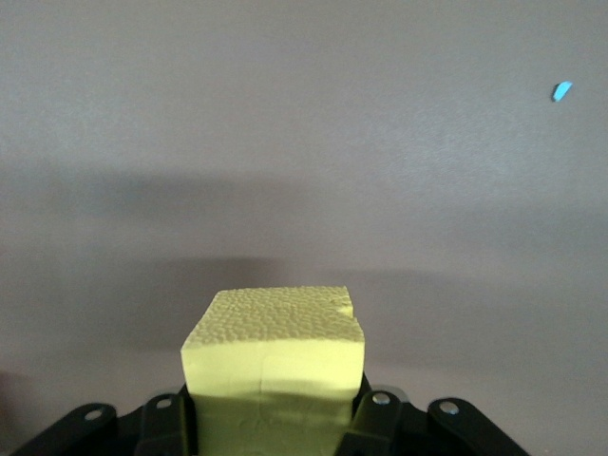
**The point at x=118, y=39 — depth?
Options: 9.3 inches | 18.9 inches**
9.3 inches

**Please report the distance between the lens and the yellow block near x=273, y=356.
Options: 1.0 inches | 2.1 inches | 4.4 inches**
4.4 inches

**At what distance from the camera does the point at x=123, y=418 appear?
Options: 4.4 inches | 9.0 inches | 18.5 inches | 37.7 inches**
4.4 inches

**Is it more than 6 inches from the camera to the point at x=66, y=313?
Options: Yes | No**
Yes

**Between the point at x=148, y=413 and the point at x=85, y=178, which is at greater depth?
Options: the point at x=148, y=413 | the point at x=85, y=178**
the point at x=85, y=178

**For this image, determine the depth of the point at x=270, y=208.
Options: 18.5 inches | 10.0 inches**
10.0 inches

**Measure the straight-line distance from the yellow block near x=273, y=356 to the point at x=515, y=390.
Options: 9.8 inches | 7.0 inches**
9.8 inches

